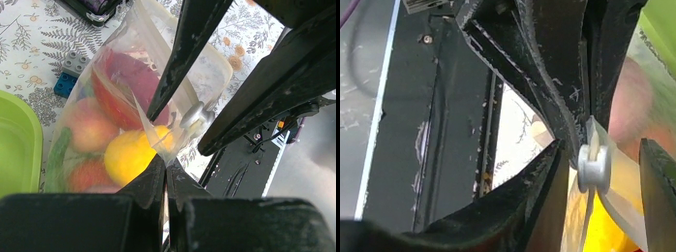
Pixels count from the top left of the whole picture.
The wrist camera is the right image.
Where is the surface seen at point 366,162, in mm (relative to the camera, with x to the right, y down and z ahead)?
(-147, 38, 501)

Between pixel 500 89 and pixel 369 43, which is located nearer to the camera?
pixel 500 89

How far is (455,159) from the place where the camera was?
0.470 m

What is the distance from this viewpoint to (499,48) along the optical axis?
0.161 m

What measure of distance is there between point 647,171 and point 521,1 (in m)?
0.057

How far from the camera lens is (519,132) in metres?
0.455

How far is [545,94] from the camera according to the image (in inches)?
6.45

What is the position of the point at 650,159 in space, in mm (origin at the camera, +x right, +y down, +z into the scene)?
(41, 10, 116)

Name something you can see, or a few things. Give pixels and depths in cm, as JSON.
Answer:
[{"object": "small white knob", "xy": [595, 166], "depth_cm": 14.3}]

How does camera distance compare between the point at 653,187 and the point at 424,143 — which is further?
the point at 424,143

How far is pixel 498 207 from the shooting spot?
0.089 metres

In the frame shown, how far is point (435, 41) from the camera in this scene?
506 mm

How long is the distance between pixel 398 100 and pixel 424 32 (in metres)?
0.083

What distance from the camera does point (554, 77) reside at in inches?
5.30

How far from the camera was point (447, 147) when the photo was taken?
1.559 feet

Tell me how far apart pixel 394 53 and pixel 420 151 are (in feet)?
0.401

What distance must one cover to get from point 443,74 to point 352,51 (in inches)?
4.73

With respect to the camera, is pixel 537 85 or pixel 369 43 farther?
pixel 369 43
